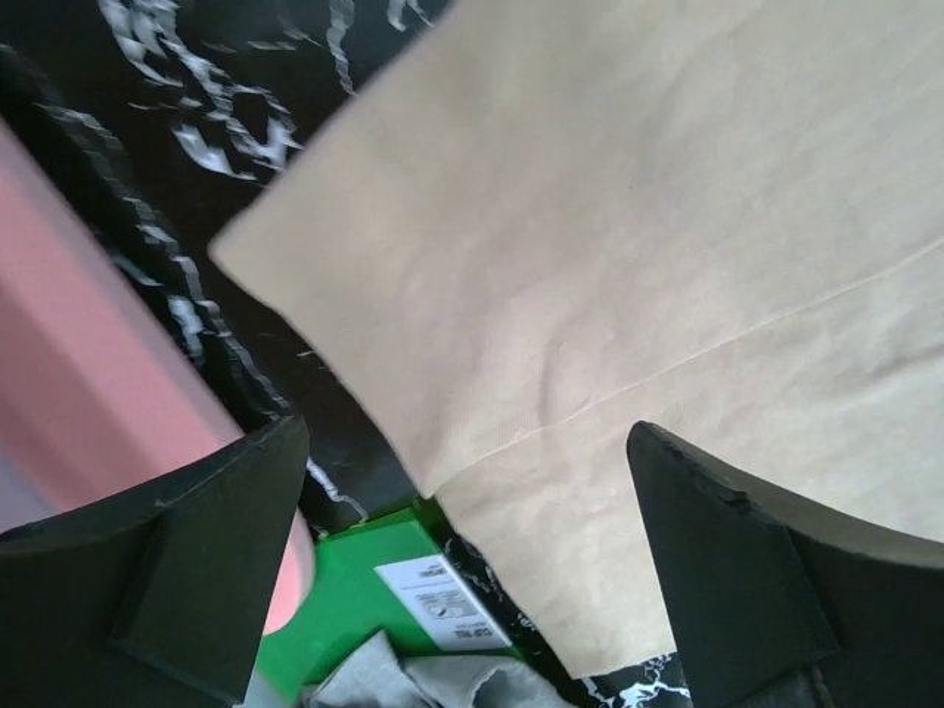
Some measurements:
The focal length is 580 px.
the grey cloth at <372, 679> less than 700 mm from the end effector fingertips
yes
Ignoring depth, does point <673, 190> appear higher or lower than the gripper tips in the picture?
higher
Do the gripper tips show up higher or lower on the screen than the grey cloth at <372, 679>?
higher
